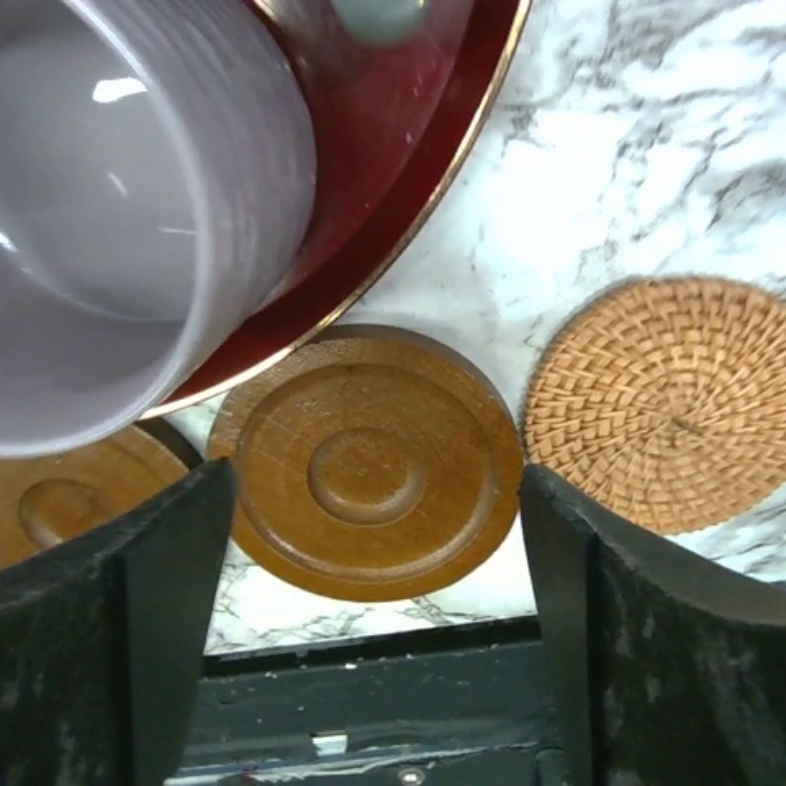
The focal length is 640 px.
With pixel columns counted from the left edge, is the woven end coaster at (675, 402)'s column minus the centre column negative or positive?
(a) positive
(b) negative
a
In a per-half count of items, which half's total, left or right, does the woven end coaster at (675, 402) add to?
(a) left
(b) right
b
